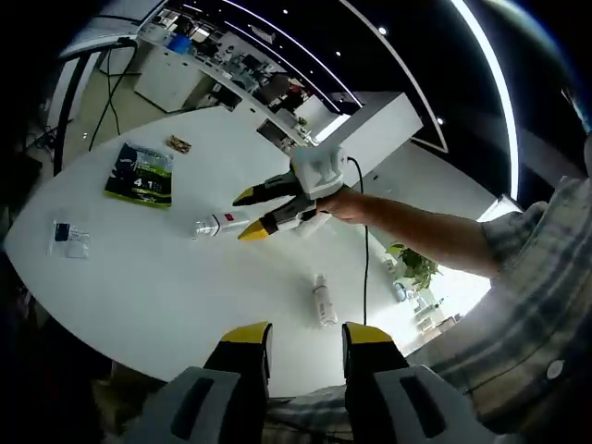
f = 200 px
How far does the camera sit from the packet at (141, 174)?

22.0 cm

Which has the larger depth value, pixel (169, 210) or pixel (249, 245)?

Pixel (249, 245)

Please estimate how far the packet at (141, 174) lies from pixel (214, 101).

327.0 cm

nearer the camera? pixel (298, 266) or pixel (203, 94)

Pixel (298, 266)

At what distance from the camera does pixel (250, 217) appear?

40.0 cm

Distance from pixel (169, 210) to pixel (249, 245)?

15.3 cm

